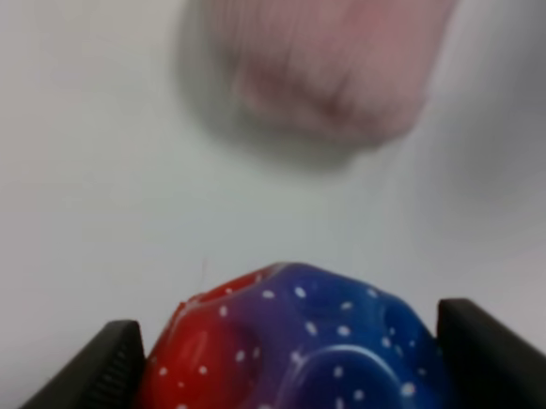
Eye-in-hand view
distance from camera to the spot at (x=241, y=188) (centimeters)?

26.6 centimeters.

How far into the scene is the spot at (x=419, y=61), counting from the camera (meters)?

0.218 meters.

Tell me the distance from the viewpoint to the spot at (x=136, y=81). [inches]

10.2 inches.

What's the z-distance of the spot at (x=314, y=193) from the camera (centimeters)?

26.9 centimeters.

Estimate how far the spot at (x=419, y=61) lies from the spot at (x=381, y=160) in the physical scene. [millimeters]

63 millimeters.

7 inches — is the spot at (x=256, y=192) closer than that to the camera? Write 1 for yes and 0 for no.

0

